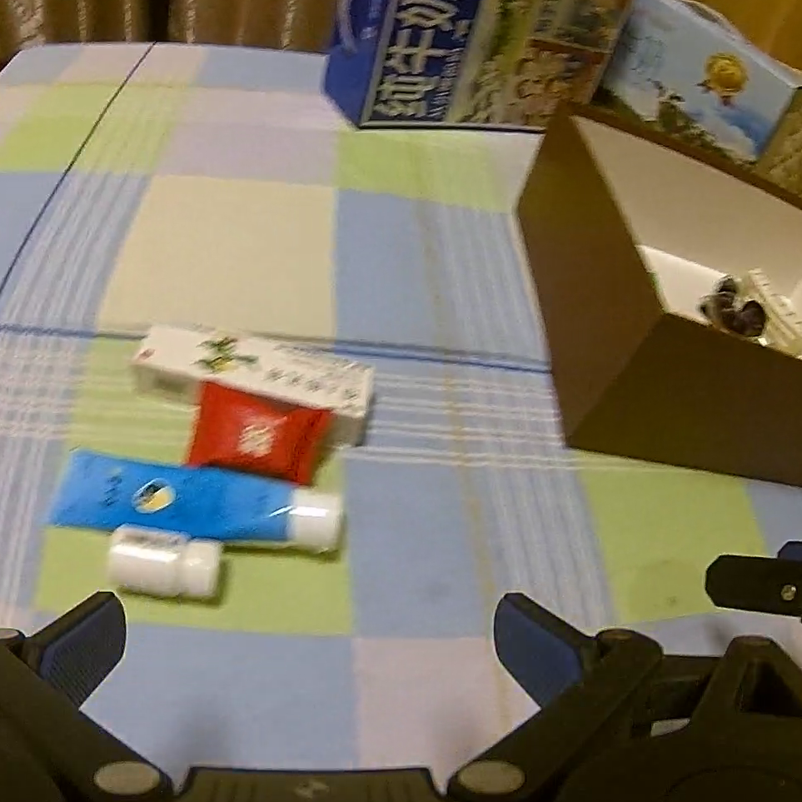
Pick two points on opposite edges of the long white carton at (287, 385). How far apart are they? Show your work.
Actual span ≈ 12.8 cm
Endpoints: (138, 345), (370, 408)
Span in pixels = √((370 - 138)² + (408 - 345)²) = 240 px
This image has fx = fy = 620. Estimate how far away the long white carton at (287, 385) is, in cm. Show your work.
Distance = focal length × actual span / span in pixels = 620 × 12.8 / 240 = 33.1 cm
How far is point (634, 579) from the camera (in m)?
0.31
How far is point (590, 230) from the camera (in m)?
0.34
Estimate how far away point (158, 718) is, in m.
0.24
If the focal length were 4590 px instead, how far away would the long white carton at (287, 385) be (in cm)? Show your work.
Distance = focal length × actual span / span in pixels = 4590 × 12.8 / 240 = 244.8 cm
